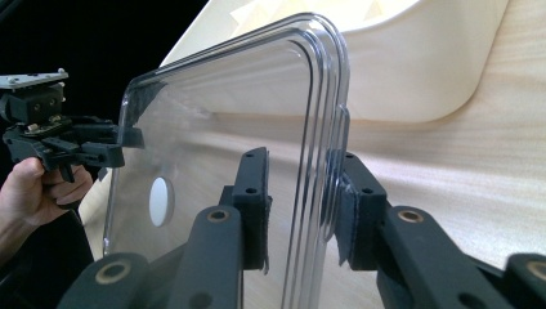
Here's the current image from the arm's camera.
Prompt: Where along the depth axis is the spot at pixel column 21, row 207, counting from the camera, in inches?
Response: 11.6 in

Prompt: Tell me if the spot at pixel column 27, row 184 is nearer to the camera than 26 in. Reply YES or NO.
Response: YES

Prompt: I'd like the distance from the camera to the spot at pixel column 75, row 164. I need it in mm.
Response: 286 mm

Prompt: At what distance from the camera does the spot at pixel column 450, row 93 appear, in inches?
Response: 5.5 in

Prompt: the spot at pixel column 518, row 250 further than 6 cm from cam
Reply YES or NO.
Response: YES

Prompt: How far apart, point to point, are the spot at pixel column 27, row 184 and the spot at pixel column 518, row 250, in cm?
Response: 38.1 cm

